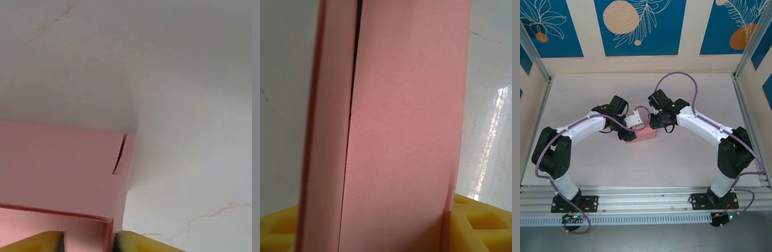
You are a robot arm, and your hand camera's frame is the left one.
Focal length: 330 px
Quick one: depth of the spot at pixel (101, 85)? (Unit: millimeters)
213 mm
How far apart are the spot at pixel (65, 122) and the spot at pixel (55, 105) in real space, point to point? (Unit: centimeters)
1.3 cm
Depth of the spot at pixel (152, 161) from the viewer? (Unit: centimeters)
21.4 cm
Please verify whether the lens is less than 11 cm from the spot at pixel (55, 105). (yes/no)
no
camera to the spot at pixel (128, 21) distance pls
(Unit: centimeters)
21.2 cm
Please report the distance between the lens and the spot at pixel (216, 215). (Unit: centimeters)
21.3 cm
